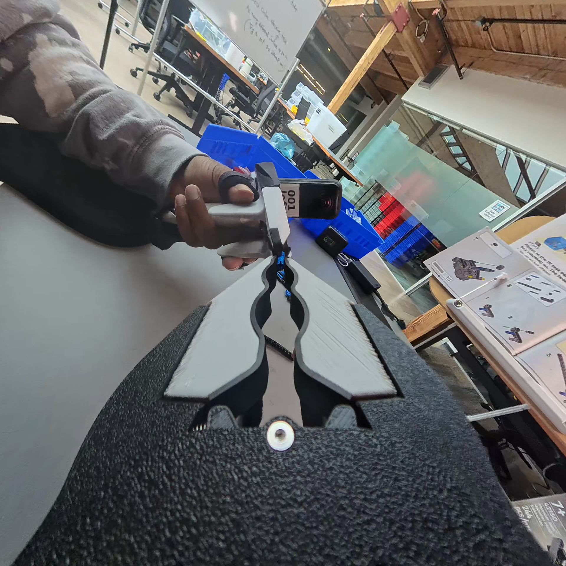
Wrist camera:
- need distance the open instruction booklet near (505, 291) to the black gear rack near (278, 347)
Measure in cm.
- About 38.4 cm.
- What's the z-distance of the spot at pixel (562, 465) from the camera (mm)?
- It's about 1095 mm away.
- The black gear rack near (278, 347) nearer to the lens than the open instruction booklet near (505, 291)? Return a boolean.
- True
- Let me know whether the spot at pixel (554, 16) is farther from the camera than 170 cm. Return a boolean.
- True
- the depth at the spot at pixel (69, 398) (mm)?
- Close to 156 mm.
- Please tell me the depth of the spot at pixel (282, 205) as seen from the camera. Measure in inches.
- Approximately 7.1 in.
